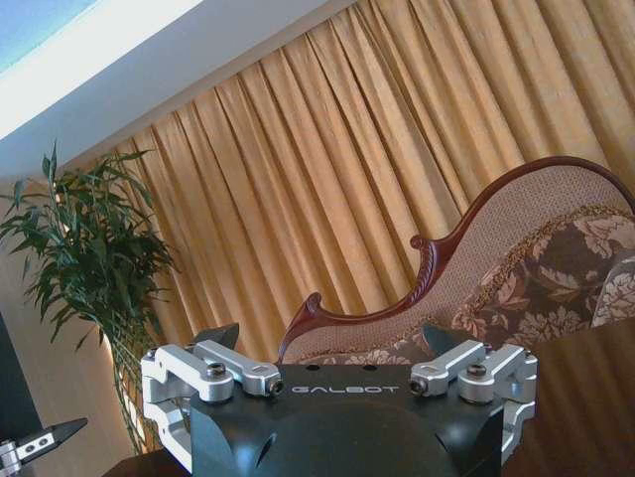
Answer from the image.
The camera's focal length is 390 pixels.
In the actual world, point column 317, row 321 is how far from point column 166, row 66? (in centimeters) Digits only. 153
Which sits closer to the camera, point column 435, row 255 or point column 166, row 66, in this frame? point column 435, row 255
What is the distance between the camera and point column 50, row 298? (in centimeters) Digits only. 204
